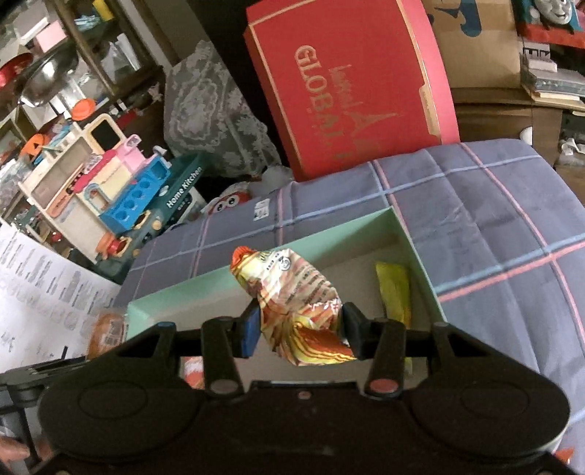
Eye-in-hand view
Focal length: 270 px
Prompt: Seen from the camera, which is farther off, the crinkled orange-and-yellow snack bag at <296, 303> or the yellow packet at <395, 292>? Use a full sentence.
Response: For the crinkled orange-and-yellow snack bag at <296, 303> versus the yellow packet at <395, 292>, the deeper object is the yellow packet.

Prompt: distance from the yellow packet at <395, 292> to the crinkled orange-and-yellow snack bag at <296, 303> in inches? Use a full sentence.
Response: Between the yellow packet at <395, 292> and the crinkled orange-and-yellow snack bag at <296, 303>, the distance is 5.4 inches.

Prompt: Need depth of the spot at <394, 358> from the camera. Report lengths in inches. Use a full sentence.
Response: The range from the camera to the spot at <394, 358> is 2.6 inches.

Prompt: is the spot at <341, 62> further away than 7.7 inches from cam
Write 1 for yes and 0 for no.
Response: 1

